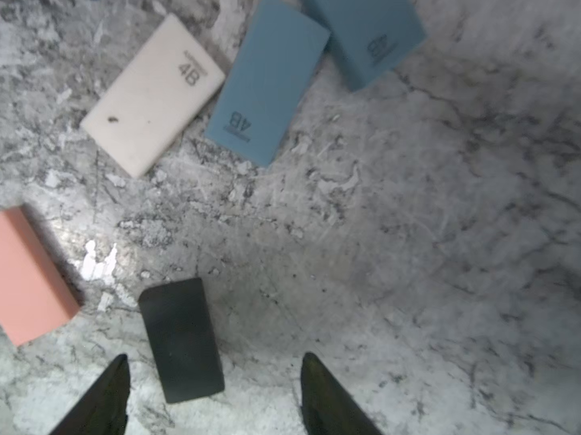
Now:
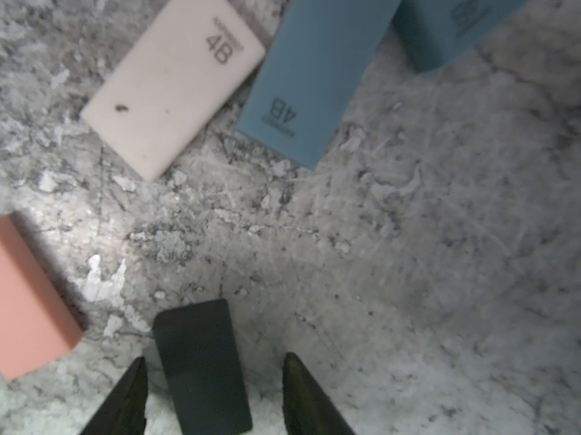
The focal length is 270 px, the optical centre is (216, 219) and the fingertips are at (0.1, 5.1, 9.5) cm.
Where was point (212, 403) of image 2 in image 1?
[190, 371]
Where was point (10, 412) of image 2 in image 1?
[15, 380]
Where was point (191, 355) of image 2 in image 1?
[171, 328]
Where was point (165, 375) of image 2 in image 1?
[150, 346]
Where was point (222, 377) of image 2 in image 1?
[198, 345]
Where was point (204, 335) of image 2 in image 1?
[183, 310]
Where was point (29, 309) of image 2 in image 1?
[36, 284]
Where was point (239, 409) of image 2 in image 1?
[214, 376]
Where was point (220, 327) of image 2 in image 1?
[196, 303]
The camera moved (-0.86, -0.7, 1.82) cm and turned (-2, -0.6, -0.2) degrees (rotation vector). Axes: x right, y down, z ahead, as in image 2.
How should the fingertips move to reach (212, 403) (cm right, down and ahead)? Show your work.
Match in image 1: (190, 371)
Lens distortion: small
Without the rotation = (190, 371) rotated by (2, 0.6, 0.2) degrees = (193, 359)
Shift in y = 359 - 403 = -44 px
Pixels from centre = 359 - 219 = 140 px
Depth = (focal length · move down - pixels from centre · move ahead) / shift = (270 · (-0.7) - 140 · 1.82) / (-44) = (-189 - 254.8) / (-44) = -443.8 / (-44) = 10.1 cm
Right of the camera ≈ -0.1 cm
Down from the camera ≈ 6.4 cm
From the fingertips = (right, down, depth) - fingertips = (-0.1, 6.4, 10.1) - (0.1, 5.1, 9.5) = (-0.2, 1.3, 0.6) cm
Between the fingers? maybe
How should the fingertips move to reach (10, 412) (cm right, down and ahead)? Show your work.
Match in image 1: (15, 380)
Lens distortion: small
Without the rotation = (15, 380) rotated by (2, 0.6, 0.2) degrees = (23, 366)
Shift in y = 366 - 412 = -46 px
Pixels from centre = 366 - 219 = 147 px
Depth = (focal length · move down - pixels from centre · move ahead) / shift = (270 · (-0.7) - 147 · 1.82) / (-46) = (-189 - 267.54) / (-46) = -456.54 / (-46) = 9.9 cm
Right of the camera ≈ -7.6 cm
Down from the camera ≈ 6.6 cm
From the fingertips = (right, down, depth) - fingertips = (-7.6, 6.6, 9.9) - (0.1, 5.1, 9.5) = (-7.7, 1.5, 0.4) cm
Between the fingers? no
